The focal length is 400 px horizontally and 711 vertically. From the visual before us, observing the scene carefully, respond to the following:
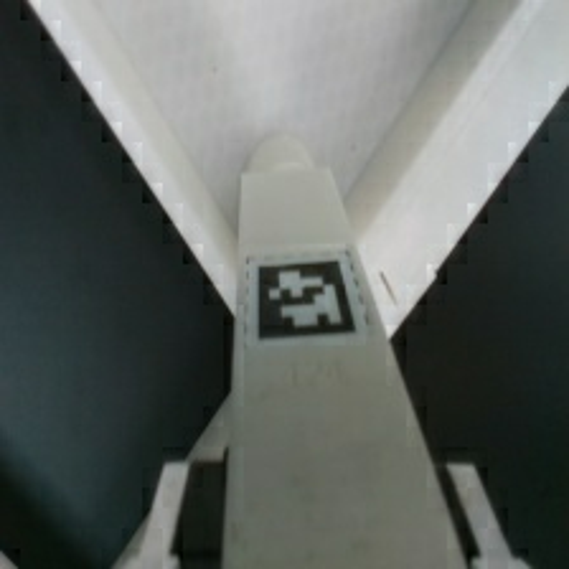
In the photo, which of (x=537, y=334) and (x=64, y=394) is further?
(x=537, y=334)

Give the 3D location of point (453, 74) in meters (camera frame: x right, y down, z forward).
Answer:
(0.062, -0.043, 0.151)

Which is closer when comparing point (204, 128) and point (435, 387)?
point (204, 128)

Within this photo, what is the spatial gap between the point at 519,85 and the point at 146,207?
0.478 ft

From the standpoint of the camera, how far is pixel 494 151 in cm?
15.1

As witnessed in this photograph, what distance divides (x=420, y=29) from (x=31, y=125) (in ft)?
0.497

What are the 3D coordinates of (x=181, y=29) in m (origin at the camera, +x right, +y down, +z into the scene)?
(-0.039, -0.052, 0.147)

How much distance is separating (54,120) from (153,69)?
0.040m

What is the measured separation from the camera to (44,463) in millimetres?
187

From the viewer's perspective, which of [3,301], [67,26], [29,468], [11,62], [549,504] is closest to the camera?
[67,26]

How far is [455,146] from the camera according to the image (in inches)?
5.86

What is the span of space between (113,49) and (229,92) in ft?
0.136

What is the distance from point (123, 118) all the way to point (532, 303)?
0.193 metres

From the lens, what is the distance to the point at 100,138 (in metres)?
0.156

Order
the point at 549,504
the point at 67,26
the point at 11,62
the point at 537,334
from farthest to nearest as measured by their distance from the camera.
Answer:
the point at 549,504 → the point at 537,334 → the point at 11,62 → the point at 67,26

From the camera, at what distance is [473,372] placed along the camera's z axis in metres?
0.208

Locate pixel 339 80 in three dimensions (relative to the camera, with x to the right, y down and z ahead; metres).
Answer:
(0.020, -0.045, 0.160)

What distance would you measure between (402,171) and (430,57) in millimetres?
35

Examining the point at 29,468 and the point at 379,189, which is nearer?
the point at 379,189

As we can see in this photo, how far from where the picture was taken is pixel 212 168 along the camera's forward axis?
0.161 meters

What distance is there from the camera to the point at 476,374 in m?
0.208

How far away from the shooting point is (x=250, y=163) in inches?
6.31

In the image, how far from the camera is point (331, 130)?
0.165m
